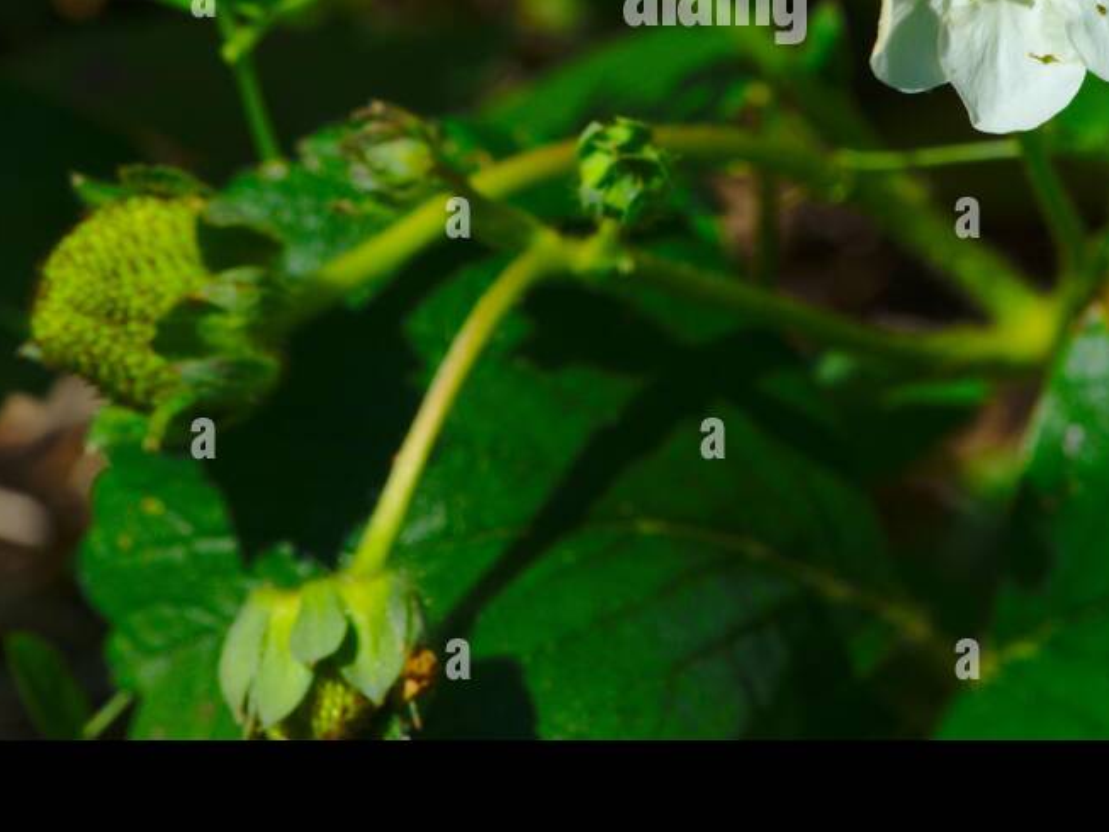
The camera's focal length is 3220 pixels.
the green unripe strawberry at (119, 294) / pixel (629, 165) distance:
33 mm
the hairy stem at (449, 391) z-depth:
194 mm
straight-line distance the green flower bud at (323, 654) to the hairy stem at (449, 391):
18 mm
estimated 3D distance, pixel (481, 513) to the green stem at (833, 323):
28 mm
